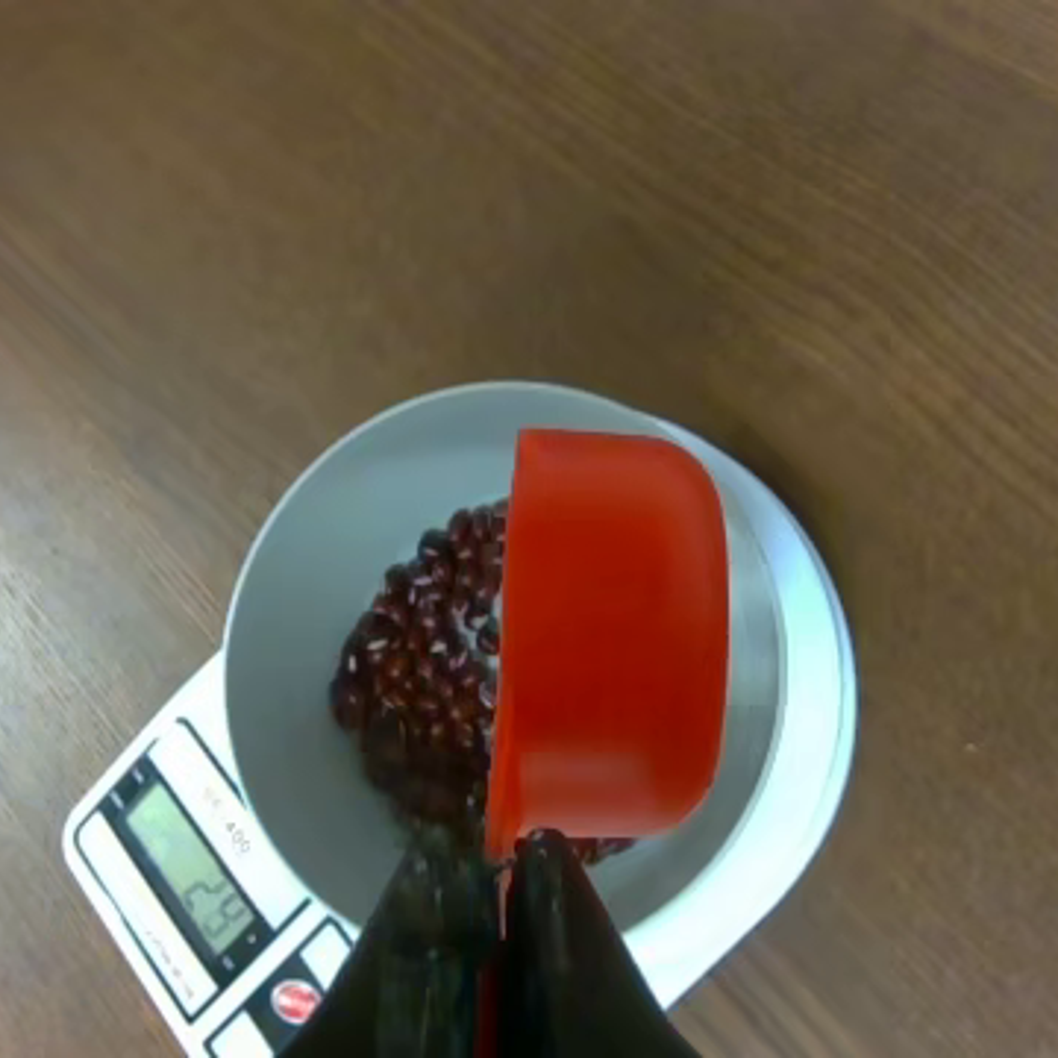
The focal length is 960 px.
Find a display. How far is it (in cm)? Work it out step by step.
Position in the image: (198, 880)
Edges: (142, 795), (237, 940)
Size in the image = √((237 − 142)² + (940 − 795)²) = 173 px
True size ≈ 5.1 cm
Depth = focal length × true size / size in the image = 960 × 5.1 / 173 = 28.3 cm
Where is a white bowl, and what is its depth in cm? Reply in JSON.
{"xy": [418, 465], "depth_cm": 22.8}
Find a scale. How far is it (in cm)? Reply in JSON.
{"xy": [236, 944], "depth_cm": 26.5}
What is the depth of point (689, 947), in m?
0.228
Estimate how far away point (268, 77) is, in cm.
35.8
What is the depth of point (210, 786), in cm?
27.4
